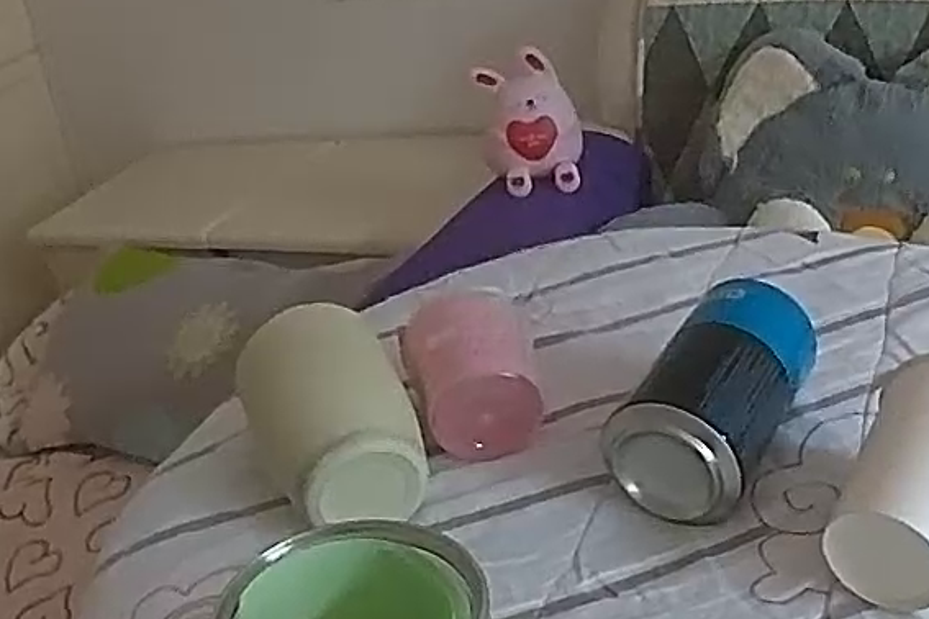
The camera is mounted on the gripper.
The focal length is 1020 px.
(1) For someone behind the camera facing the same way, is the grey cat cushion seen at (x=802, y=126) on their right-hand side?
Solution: yes
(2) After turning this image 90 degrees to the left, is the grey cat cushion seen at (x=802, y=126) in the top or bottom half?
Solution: top
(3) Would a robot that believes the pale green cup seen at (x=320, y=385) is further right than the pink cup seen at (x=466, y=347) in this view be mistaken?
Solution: yes
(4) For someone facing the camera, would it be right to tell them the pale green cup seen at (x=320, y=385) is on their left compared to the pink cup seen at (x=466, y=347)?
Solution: no
